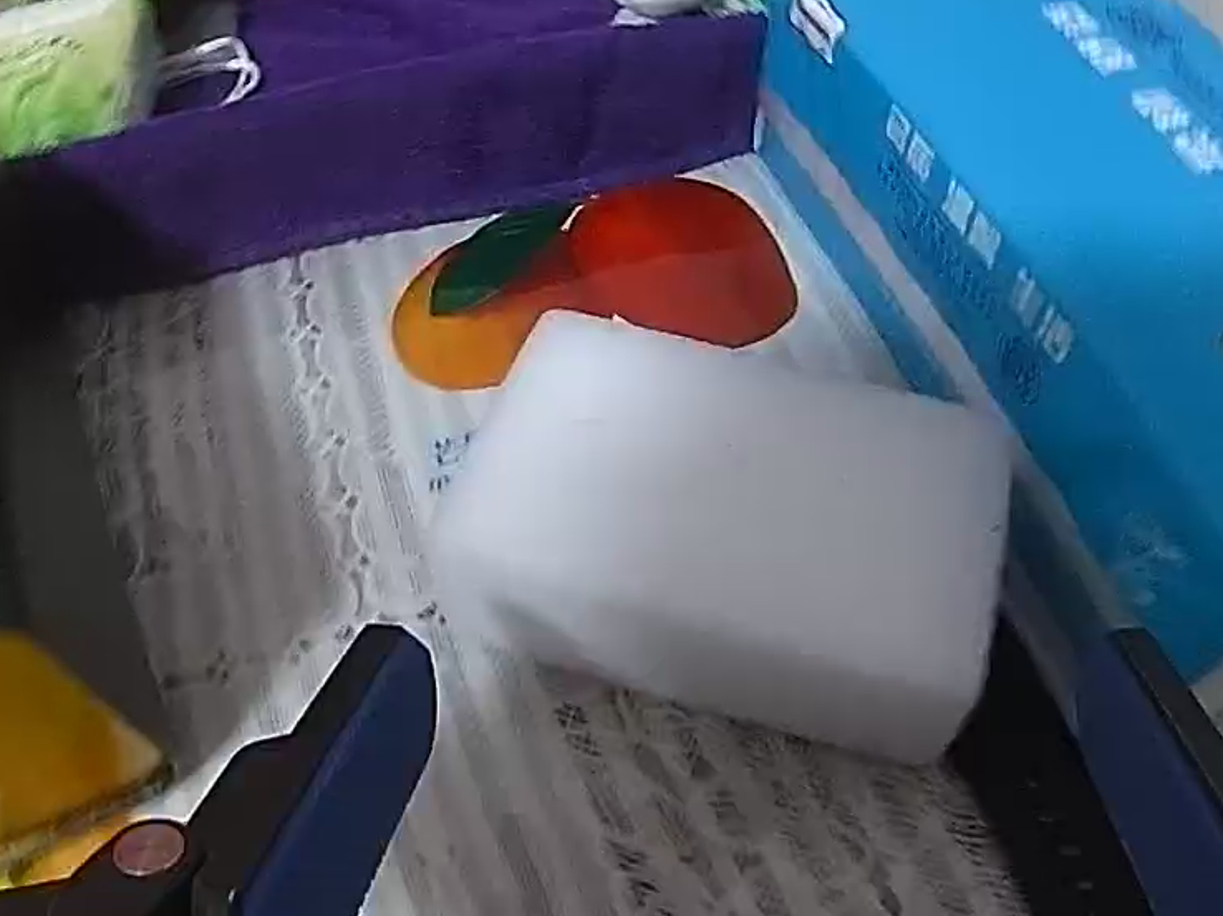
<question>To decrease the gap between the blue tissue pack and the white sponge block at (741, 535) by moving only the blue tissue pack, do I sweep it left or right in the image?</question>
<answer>left</answer>
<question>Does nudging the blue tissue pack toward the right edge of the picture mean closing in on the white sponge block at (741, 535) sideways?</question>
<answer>no</answer>
